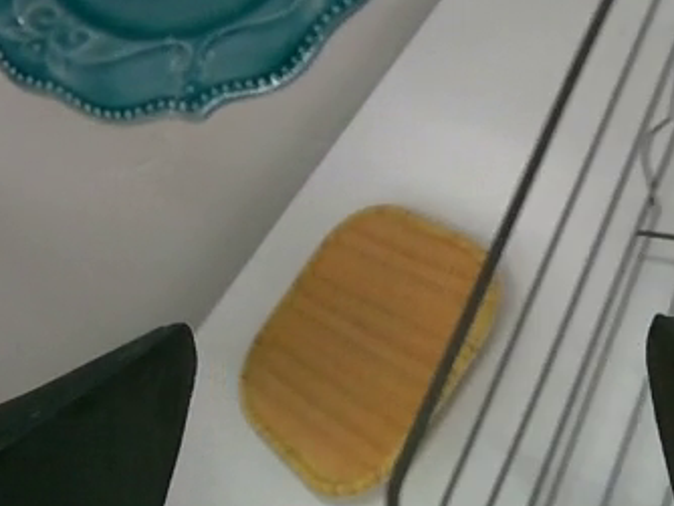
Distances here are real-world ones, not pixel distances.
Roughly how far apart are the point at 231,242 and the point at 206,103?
504 mm

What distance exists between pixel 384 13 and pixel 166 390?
70.0cm

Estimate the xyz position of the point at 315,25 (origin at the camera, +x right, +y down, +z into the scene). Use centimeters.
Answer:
(-0.7, -7.8, 27.3)

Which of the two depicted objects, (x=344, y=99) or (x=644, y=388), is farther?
(x=344, y=99)

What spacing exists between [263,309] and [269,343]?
62 mm

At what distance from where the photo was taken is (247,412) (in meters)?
0.614

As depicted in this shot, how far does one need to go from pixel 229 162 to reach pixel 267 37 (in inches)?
19.06

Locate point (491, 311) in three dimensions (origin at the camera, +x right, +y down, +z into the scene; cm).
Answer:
(10.0, 3.8, 50.8)

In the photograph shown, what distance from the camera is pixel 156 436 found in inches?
5.35

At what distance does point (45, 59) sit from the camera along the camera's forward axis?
317mm

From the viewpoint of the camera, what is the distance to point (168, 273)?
2.539ft

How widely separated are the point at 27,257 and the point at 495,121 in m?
0.406

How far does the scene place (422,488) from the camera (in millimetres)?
496

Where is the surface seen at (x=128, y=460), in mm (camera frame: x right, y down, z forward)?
(-31, 31, 124)

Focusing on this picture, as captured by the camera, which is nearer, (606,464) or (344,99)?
(606,464)

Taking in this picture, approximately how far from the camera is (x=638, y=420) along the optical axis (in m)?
0.418

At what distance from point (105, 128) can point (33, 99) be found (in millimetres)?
60

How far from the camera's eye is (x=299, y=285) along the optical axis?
25.70 inches

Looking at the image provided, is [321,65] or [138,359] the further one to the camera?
[321,65]

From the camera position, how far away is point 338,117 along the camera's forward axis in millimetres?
801

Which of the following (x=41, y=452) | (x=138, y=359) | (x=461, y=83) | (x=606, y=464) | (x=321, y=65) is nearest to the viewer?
(x=41, y=452)

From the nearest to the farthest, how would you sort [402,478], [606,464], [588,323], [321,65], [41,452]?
1. [41,452]
2. [402,478]
3. [606,464]
4. [588,323]
5. [321,65]

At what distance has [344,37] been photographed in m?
0.774
